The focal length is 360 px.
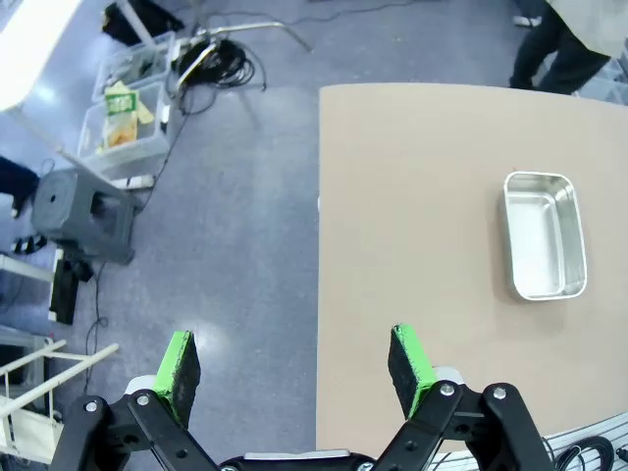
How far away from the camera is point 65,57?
7.487 ft

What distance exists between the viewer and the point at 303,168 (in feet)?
5.181

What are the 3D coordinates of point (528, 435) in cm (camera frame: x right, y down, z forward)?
(5.6, 5.1, 7.1)

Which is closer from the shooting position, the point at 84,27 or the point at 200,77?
the point at 200,77

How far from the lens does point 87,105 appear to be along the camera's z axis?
203.0 cm

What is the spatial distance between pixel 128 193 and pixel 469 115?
1.720 meters

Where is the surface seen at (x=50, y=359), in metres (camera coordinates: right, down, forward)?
(-1.539, 0.696, 1.594)

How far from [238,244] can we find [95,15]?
2.842 meters

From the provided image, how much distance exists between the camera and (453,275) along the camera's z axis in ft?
1.610

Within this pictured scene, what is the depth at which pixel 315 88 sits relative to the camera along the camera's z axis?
5.485 ft

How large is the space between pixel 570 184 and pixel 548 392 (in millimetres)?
320

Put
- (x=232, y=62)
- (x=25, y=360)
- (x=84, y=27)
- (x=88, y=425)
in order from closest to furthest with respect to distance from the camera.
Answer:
(x=88, y=425) → (x=25, y=360) → (x=232, y=62) → (x=84, y=27)

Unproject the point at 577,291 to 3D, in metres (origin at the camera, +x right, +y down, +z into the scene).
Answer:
(0.382, 0.074, 0.412)

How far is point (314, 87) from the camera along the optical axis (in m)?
1.675

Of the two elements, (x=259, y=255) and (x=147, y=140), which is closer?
(x=259, y=255)

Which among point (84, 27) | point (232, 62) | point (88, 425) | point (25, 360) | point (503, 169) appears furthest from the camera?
point (84, 27)

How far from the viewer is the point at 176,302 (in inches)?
59.83

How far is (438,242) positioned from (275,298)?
1040mm

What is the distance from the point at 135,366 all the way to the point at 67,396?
60.9 cm

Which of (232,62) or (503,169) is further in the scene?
(232,62)

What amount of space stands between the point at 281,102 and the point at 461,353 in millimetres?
1536

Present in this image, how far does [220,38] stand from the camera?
174.6cm

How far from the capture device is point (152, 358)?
1.468 metres
